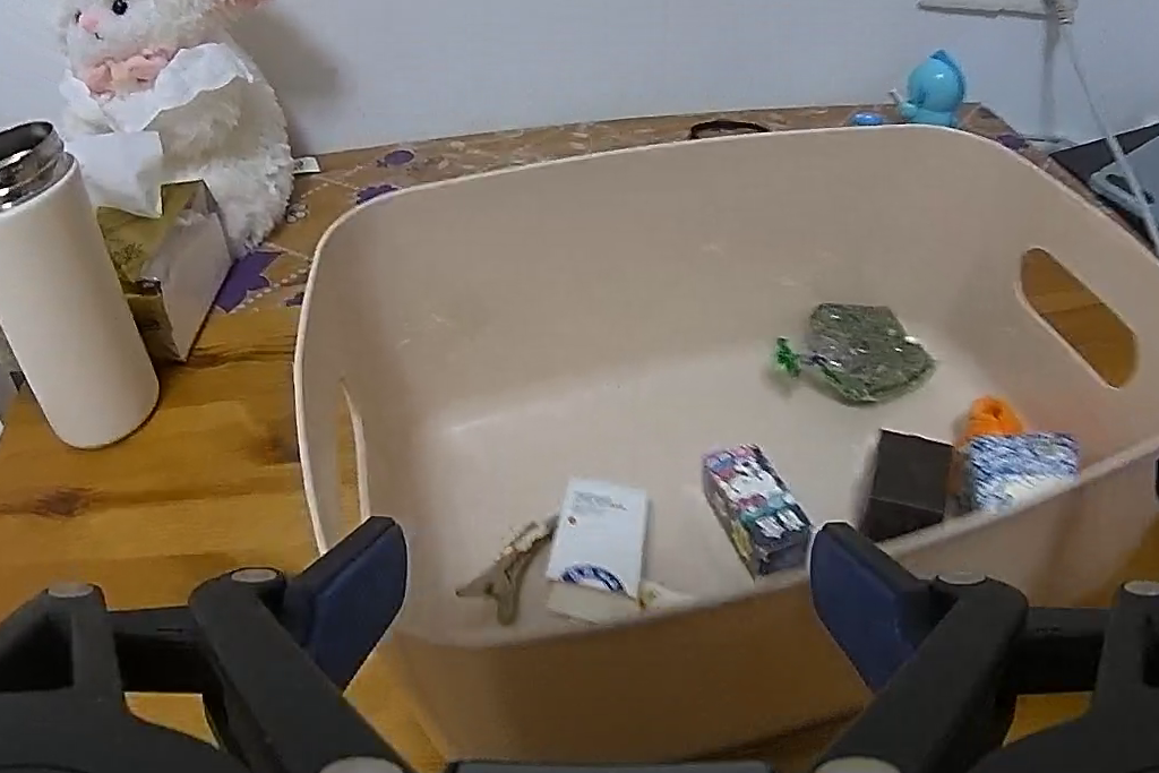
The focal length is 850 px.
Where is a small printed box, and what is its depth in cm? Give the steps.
Location: (758, 510)
Endpoints: (723, 528), (791, 489)
Apparent size = sqrt((791 - 723)**2 + (528 - 489)**2) = 78 px
Real size ~ 2.9 cm
Distance = focal length * real size / apparent size = 850 * 2.9 / 78 = 31.6 cm
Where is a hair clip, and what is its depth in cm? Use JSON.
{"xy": [512, 575], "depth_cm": 30.0}
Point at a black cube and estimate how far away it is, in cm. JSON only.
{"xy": [908, 484], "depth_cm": 29.4}
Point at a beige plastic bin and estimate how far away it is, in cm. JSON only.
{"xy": [838, 182], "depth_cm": 36.0}
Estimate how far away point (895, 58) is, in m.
0.656
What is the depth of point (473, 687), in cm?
17.4
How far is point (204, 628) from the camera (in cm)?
8.4
